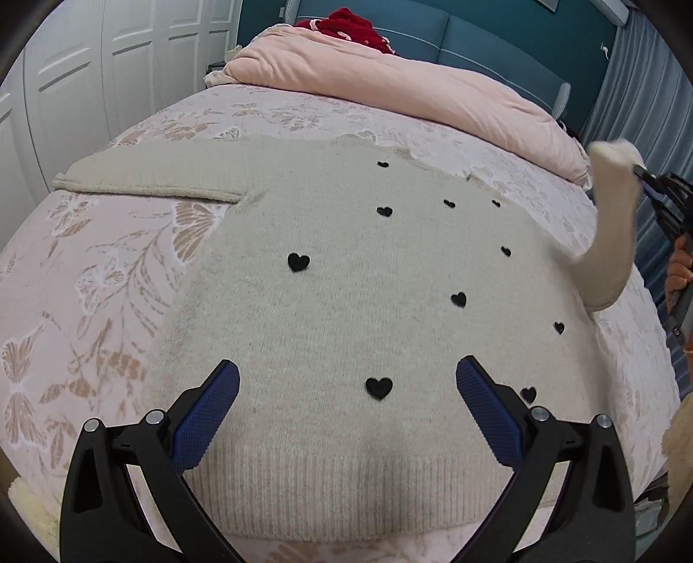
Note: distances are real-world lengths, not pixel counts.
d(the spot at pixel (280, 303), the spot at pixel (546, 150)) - 130.6 cm
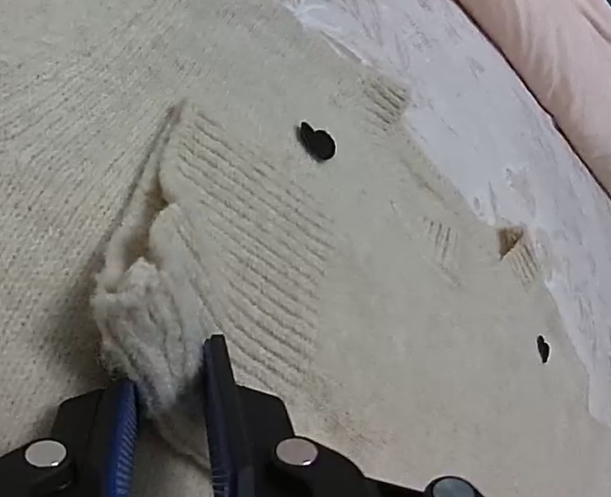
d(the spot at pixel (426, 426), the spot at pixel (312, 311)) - 7.2 cm
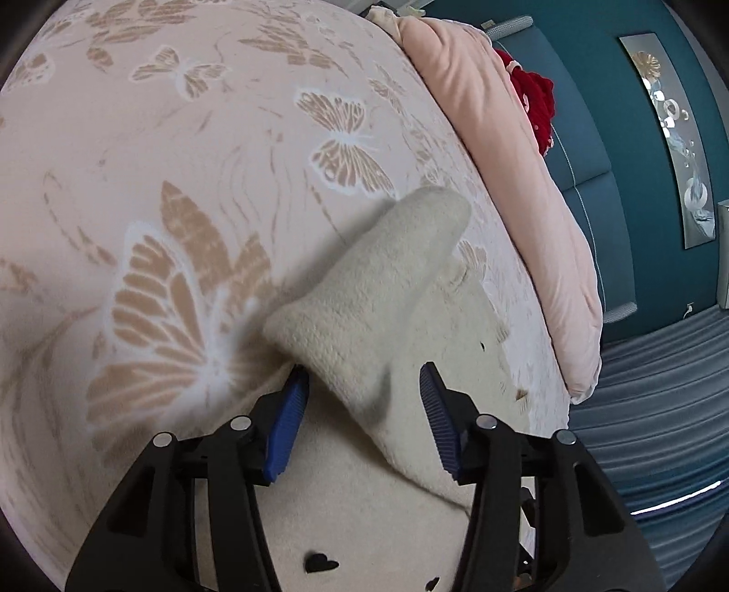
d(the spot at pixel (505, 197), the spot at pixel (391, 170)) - 46.9 cm
